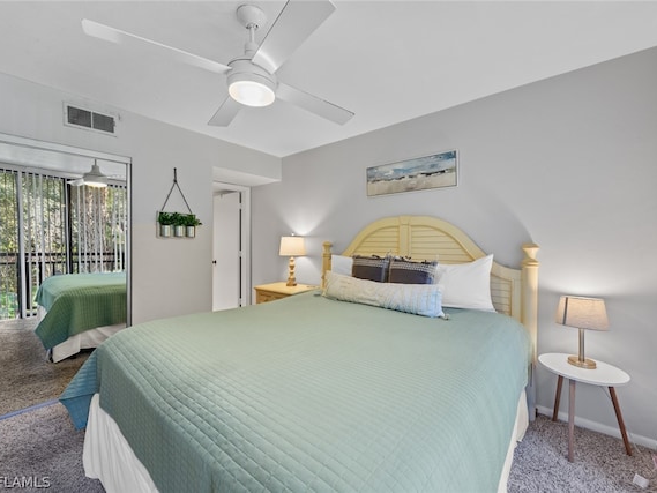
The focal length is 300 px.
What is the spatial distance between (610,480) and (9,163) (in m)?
4.19

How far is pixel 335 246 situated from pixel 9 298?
2716 mm

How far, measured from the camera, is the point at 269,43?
1316mm

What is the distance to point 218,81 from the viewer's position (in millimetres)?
2163

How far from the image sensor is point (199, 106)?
259cm

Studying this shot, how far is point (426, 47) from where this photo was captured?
1747 millimetres

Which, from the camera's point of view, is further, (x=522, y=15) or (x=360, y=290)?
(x=360, y=290)

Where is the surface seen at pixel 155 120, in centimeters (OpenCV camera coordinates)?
(-164, -120, 290)

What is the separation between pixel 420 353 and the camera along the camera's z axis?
4.29 ft

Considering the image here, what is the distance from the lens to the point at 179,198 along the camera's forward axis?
10.3 feet

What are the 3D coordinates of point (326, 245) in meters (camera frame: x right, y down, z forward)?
(-0.02, -0.01, 3.37)

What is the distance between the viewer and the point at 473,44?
5.61ft

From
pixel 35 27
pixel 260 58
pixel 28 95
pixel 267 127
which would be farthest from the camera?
pixel 267 127

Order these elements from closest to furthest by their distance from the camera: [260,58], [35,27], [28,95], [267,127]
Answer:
[260,58]
[35,27]
[28,95]
[267,127]

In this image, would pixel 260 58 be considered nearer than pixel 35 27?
Yes

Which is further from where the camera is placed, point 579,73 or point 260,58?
point 579,73

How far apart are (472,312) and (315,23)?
1.89 metres

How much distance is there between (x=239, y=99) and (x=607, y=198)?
7.61 ft

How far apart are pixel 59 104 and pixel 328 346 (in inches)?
110

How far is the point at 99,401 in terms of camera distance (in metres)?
1.54

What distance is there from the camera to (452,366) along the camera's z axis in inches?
46.2

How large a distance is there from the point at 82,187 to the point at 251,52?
2.03m

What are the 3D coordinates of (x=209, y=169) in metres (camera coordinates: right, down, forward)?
(-1.31, -0.86, 3.36)
